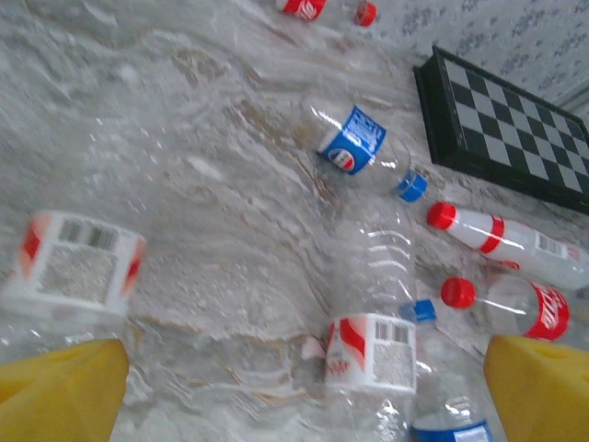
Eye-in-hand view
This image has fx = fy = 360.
What's the z-distance of the spot at pixel <65, 251> from the camera (centimetres)? Return JSON. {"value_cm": 18.9}
Check which of the spot at pixel <48, 374> and the spot at pixel <502, 182> is farther from the camera. Return JSON. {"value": "spot at pixel <502, 182>"}
Which is nearer to us in this shot, the spot at pixel <526, 79> or the spot at pixel <149, 94>? Return JSON. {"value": "spot at pixel <149, 94>"}
how far between the spot at pixel <526, 79> and the spot at pixel <65, 251>
In centimetres, please. Return JSON. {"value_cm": 79.3}
Report the depth value at the spot at pixel <289, 341>. In centimetres, please. Return JSON. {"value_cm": 28.9}
What is the Euclidean distance between the spot at pixel <48, 374> and the spot at pixel <502, 182> (centimetres)? Return JSON. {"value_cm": 55.0}
If I'm looking through this camera, how far away is the spot at pixel <274, 334> (centimetres)? Return JSON. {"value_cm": 28.5}
